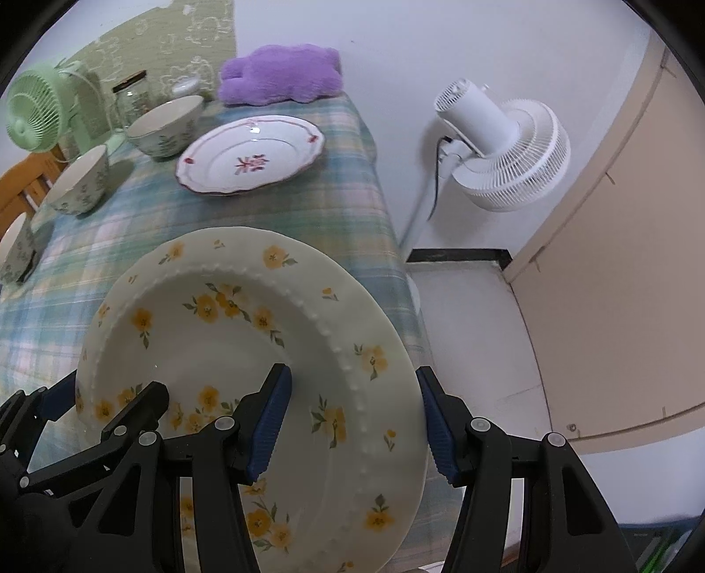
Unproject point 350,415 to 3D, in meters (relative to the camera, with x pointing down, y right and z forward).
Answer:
(0.045, 0.000, 0.100)

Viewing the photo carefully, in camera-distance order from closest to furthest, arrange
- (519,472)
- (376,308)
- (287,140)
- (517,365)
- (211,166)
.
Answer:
1. (519,472)
2. (376,308)
3. (211,166)
4. (287,140)
5. (517,365)

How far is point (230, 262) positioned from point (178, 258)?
0.04 metres

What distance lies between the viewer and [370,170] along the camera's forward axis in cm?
30.1

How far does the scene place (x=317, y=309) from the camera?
0.11 meters

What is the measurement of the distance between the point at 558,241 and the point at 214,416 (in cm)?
113.8

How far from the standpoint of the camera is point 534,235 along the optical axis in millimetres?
940

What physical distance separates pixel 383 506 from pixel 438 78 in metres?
0.70

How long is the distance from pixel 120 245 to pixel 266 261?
25.2 cm

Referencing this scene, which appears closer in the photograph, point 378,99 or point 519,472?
point 519,472

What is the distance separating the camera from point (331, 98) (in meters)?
0.40

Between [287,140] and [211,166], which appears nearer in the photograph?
[211,166]

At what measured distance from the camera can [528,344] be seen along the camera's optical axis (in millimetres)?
1017

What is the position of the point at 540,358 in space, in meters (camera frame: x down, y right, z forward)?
(0.246, 0.830, 0.954)

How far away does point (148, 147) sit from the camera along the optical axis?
0.25m

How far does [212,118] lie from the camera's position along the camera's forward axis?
1.177 feet

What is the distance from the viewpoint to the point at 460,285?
3.681 feet

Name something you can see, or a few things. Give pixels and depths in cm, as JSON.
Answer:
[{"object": "white fan", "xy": [507, 154], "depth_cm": 39.1}]
